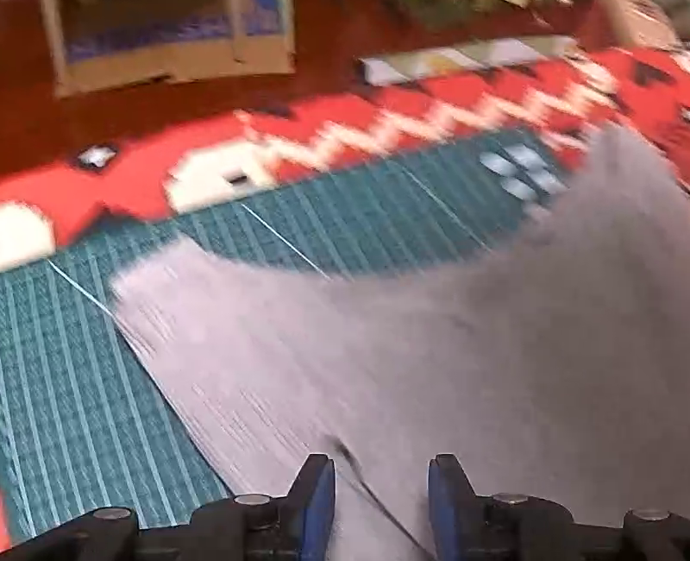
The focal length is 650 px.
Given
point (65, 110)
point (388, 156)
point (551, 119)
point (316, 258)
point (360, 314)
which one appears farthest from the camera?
point (65, 110)

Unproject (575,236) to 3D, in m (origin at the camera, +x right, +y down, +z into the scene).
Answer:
(0.107, -0.021, 0.285)

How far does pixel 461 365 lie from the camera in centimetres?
23.4

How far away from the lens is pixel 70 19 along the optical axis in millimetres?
1316

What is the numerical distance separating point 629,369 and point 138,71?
117.9cm

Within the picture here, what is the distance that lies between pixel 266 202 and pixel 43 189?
117 mm

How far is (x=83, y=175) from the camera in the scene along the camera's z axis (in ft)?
1.013

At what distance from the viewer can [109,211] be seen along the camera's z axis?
0.295 metres

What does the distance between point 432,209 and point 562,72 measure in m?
0.172

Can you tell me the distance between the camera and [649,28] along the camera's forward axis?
1097mm

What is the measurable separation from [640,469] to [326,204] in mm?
182

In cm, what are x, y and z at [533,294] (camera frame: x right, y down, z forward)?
(7.9, 0.6, 26.2)

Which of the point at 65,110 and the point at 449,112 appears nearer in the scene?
the point at 449,112

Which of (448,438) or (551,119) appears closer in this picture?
(448,438)

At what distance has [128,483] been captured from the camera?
213mm

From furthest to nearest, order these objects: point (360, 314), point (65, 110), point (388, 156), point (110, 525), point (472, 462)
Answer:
point (65, 110) → point (388, 156) → point (360, 314) → point (472, 462) → point (110, 525)

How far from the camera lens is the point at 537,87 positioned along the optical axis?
0.382 metres

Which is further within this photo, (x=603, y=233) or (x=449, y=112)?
(x=449, y=112)

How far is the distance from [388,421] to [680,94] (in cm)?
34.2

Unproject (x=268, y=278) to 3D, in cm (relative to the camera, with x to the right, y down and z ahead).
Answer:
(-3.1, -0.1, 25.9)

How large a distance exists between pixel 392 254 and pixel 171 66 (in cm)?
107.4

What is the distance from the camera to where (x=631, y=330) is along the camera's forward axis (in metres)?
0.253

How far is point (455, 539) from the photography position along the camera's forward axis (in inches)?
3.85
